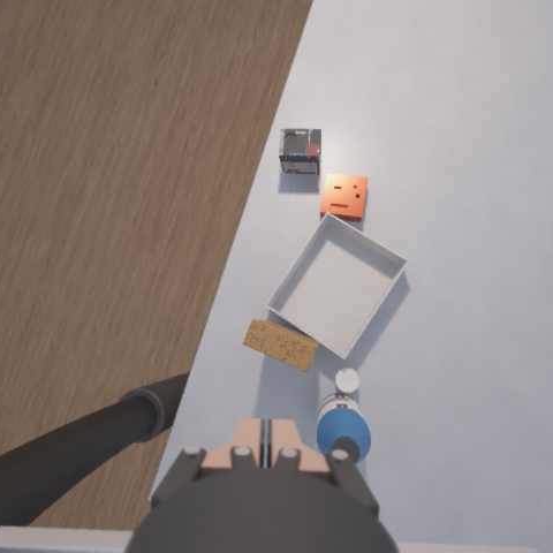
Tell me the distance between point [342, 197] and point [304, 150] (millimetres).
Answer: 99 millimetres
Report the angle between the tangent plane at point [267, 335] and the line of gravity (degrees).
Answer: 90 degrees
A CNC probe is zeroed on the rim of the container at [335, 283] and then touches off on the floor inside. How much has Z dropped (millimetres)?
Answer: 52 millimetres
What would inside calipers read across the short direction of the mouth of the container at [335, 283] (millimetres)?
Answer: 143 millimetres
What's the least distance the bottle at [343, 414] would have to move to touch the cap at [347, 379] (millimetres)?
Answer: 7 millimetres
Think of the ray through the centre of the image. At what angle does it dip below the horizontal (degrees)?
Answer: 80 degrees
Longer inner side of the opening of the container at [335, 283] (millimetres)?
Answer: 175 millimetres
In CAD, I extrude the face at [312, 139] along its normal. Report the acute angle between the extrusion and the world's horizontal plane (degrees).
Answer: 90 degrees
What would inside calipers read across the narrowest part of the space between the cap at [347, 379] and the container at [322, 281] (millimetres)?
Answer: 16 millimetres
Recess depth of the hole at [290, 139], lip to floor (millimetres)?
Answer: 3 millimetres
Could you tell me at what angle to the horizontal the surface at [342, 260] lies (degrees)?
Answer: 0 degrees
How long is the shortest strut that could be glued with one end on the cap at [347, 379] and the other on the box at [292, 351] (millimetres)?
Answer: 44 millimetres
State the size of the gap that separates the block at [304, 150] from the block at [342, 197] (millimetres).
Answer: 15 millimetres
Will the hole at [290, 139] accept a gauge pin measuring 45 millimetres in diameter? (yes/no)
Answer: no
